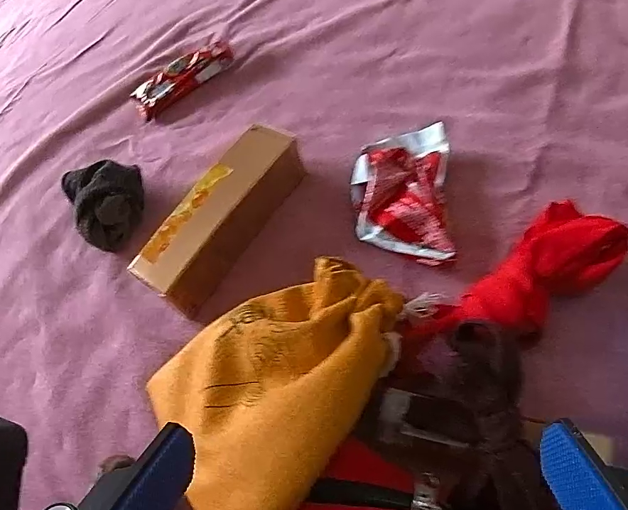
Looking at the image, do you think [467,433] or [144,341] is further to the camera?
[144,341]

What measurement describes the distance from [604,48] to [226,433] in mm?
433

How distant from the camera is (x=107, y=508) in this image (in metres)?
0.072

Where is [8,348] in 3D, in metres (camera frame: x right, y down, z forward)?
(-0.241, 0.063, 0.273)

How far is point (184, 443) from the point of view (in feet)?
0.342

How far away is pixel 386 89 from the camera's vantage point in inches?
12.50

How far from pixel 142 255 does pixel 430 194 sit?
16.9cm

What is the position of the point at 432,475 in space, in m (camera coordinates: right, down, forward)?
(0.048, 0.091, 0.160)

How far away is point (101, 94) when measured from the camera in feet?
1.281

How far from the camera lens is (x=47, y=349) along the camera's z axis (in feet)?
0.868

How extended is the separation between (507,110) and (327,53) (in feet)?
0.524

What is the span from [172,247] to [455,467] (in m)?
0.186

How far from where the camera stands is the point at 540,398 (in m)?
0.195

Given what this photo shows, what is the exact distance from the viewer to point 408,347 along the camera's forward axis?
0.625 ft

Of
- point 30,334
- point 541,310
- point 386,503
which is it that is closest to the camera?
point 386,503

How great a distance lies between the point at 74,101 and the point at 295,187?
0.303m

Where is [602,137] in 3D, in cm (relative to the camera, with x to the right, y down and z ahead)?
(20.9, -9.4, 26.4)

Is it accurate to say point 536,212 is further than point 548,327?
Yes

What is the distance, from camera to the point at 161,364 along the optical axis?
0.242 m

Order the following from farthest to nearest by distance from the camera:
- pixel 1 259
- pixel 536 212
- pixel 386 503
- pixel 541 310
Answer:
pixel 1 259
pixel 536 212
pixel 541 310
pixel 386 503

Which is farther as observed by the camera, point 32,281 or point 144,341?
point 32,281

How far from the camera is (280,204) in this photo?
28.1 centimetres

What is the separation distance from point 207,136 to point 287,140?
0.097 metres
